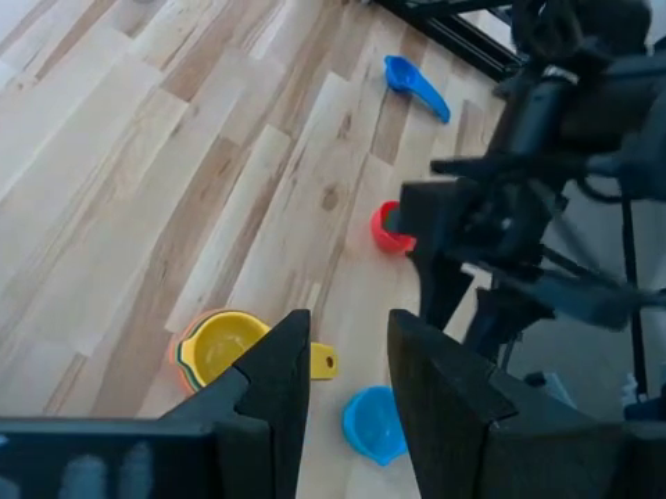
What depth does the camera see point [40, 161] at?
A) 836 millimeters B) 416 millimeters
B
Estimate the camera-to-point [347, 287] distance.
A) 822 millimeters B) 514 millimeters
B
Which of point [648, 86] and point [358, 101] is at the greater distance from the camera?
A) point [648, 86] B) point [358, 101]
B
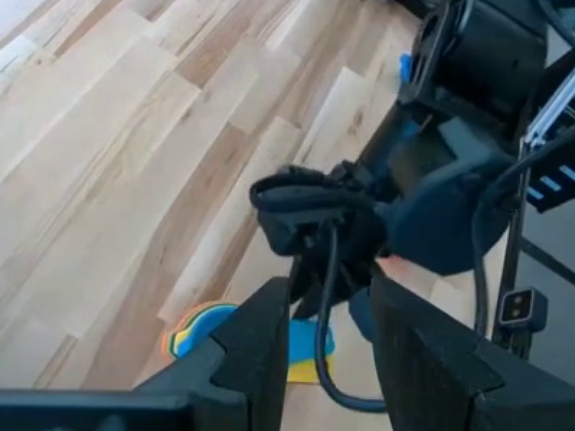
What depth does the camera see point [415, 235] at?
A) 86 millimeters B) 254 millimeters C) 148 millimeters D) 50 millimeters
B
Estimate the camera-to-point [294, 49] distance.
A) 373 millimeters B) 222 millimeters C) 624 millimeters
C
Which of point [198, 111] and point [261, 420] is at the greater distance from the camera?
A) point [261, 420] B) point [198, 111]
B
